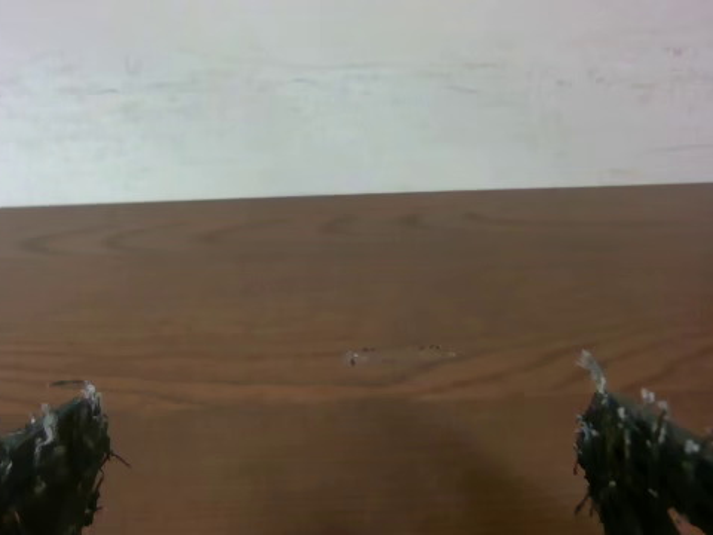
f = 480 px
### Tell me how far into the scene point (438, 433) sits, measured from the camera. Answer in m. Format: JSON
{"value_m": 0.303}

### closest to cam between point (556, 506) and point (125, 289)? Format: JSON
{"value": "point (556, 506)"}

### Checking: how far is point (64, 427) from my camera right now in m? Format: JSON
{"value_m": 0.083}

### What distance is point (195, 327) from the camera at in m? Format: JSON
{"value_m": 0.389}

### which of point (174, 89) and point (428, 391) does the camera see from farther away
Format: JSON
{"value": "point (174, 89)"}

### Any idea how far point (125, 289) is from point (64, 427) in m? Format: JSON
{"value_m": 0.391}

